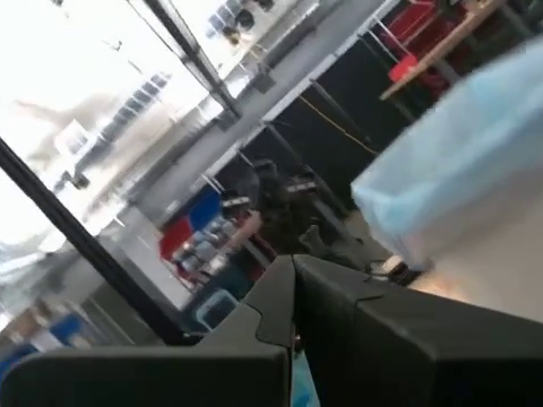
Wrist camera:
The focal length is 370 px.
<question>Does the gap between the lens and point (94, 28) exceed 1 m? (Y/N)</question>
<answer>Y</answer>
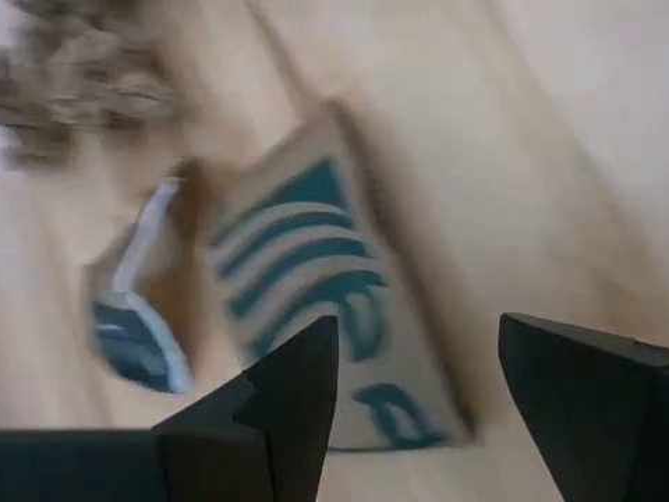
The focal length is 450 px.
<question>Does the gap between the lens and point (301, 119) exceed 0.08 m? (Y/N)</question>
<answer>Y</answer>
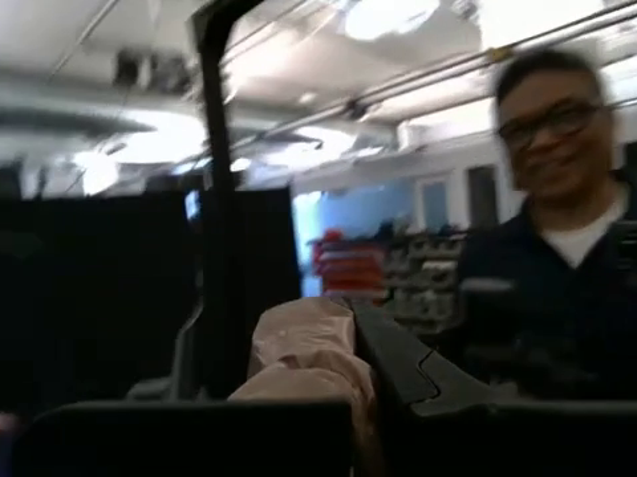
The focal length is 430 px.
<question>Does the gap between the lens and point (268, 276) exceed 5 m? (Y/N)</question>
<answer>N</answer>
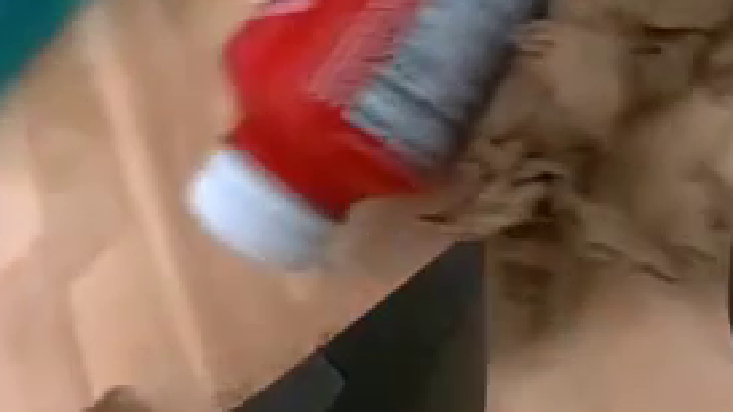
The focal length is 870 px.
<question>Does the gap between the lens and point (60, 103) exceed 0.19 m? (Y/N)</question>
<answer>Y</answer>
